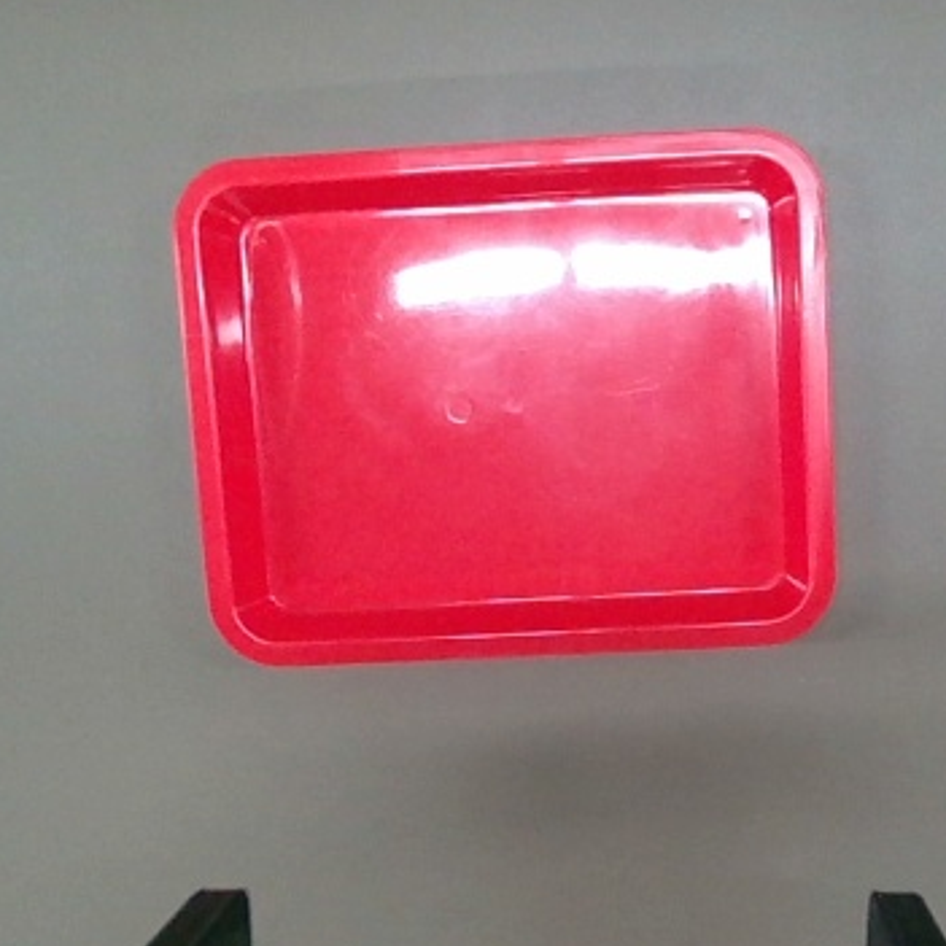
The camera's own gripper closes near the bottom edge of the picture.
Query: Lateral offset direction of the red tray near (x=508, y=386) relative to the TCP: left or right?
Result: With respect to the fingers, the red tray near (x=508, y=386) is located on the left.
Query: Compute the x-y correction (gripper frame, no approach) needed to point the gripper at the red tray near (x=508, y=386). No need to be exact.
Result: The in-plane displacement from the gripper axis to the red tray near (x=508, y=386) amounts to 6 centimeters left and 10 centimeters up.
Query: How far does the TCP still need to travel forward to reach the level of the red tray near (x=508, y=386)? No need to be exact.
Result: Along the tool axis, the red tray near (x=508, y=386) sits beyond the tool tip by 41 centimeters.
